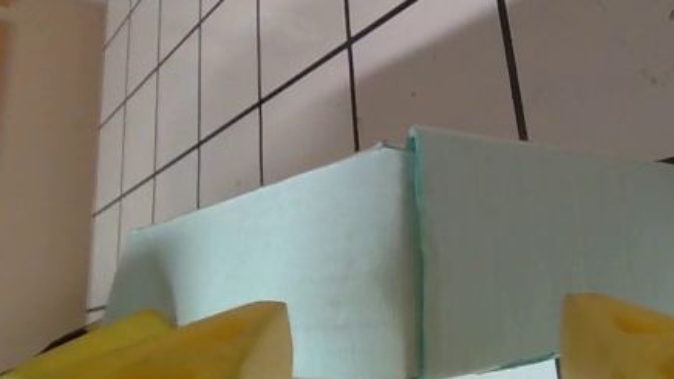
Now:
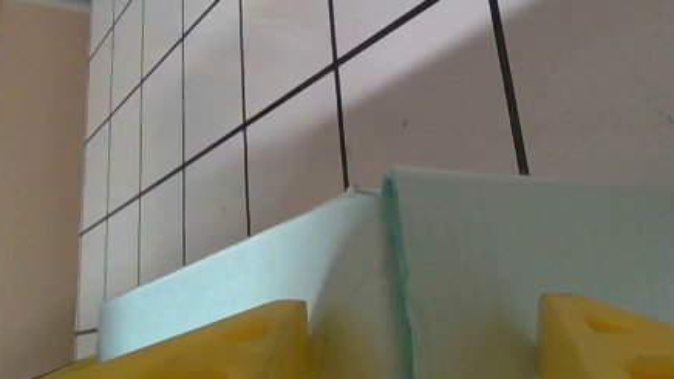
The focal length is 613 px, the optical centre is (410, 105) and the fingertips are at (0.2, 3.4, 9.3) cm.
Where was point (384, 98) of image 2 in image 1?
[394, 71]
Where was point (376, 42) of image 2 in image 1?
[388, 20]
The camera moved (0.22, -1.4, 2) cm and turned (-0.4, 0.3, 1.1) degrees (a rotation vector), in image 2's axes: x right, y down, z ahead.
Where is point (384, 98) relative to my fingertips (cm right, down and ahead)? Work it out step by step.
Match in image 1: (394, 71)
Lens distortion: small
Corrected for the turn = (394, 71) rotated by (0.4, -0.3, -1.1) degrees = (390, 67)
Parallax in y = 67 − 98 = -31 px
Pixels from centre = 67 − 105 = -38 px
Depth = (focal length × move down − pixels from centre × move ahead) / parallax = (613 × (-1.4) − (-38) × 2) / (-31) = (-858.2 − (-76)) / (-31) = -782.2 / (-31) = 25.2 cm
Right of the camera = (x − centre x) × depth / focal length = (384 − 410) × 25.2 / 613 = -1.1 cm
Down from the camera = (y − centre y) × depth / focal length = (98 − 105) × 25.2 / 613 = -0.3 cm
From the fingertips = (right, down, depth) − fingertips = (-1.1, -0.3, 25.2) − (0.2, 3.4, 9.3) = (-1.3, -3.7, 15.9) cm
Between the fingers? no
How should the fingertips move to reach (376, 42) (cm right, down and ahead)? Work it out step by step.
Match in image 1: (388, 20)
Lens distortion: small
Corrected for the turn = (388, 20) rotated by (0.4, -0.3, -1.1) degrees = (383, 16)
Parallax in y = 16 − 42 = -26 px
Pixels from centre = 16 − 105 = -89 px
Depth = (focal length × move down − pixels from centre × move ahead) / parallax = (613 × (-1.4) − (-89) × 2) / (-26) = (-858.2 − (-178)) / (-26) = -680.2 / (-26) = 26.2 cm
Right of the camera = (x − centre x) × depth / focal length = (376 − 410) × 26.2 / 613 = -1.5 cm
Down from the camera = (y − centre y) × depth / focal length = (42 − 105) × 26.2 / 613 = -2.7 cm
From the fingertips = (right, down, depth) − fingertips = (-1.5, -2.7, 26.2) − (0.2, 3.4, 9.3) = (-1.7, -6.1, 16.9) cm
Between the fingers? no
